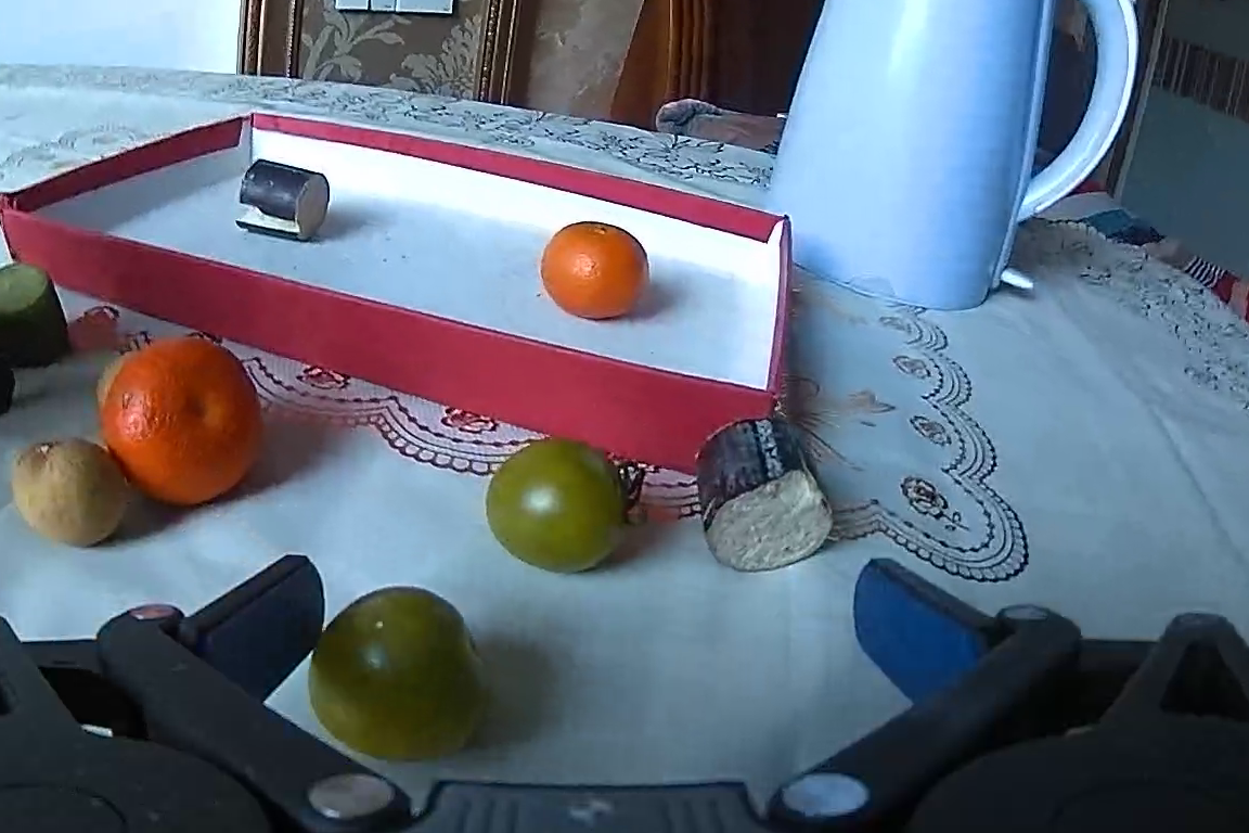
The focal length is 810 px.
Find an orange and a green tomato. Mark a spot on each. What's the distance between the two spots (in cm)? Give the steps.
Orange: at (181, 421), depth ≈ 18.3 cm
Green tomato: at (555, 500), depth ≈ 18.8 cm
Difference in the image plane ≈ 9.5 cm
Depth difference = 18.8 - 18.3 = 0.5 cm
Straight-line distance = sqrt(difference in the image plane^2 + depth difference^2) = sqrt(9.5^2 + 0.5^2) = 9.5 cm
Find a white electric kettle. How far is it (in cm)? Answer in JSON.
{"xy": [904, 181], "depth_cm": 40.5}
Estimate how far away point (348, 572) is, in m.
0.187
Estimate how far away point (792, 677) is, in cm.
17.5
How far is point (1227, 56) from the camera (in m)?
2.413
